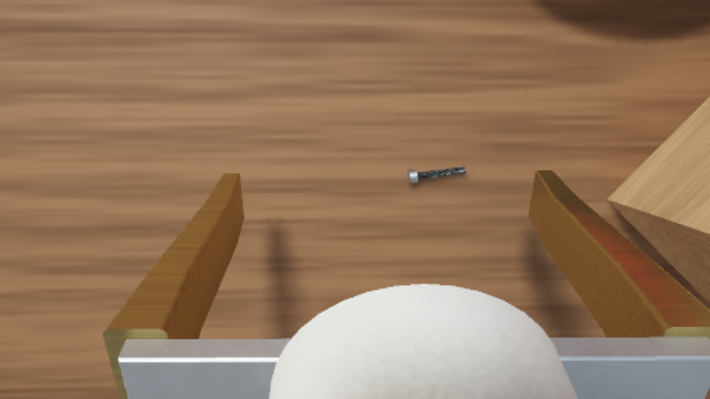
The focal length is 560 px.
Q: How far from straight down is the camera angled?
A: ~12°
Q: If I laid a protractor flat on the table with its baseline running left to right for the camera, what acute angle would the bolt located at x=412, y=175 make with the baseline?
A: ~7°
